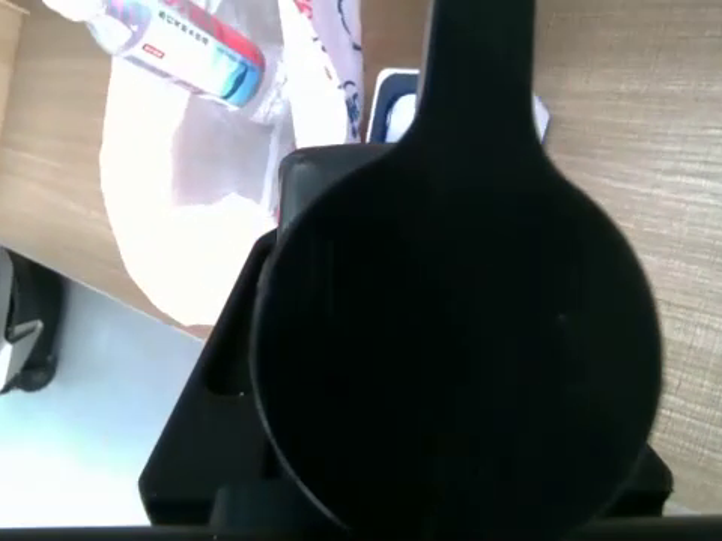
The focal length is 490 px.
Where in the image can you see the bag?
(182,181)

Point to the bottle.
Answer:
[182,45]

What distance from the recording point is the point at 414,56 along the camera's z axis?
1.161 ft

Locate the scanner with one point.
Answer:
[393,93]

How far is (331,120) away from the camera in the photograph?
0.30 m

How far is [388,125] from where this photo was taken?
1.027ft

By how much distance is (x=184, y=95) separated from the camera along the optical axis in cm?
45.9

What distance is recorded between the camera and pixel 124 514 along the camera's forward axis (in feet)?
4.82
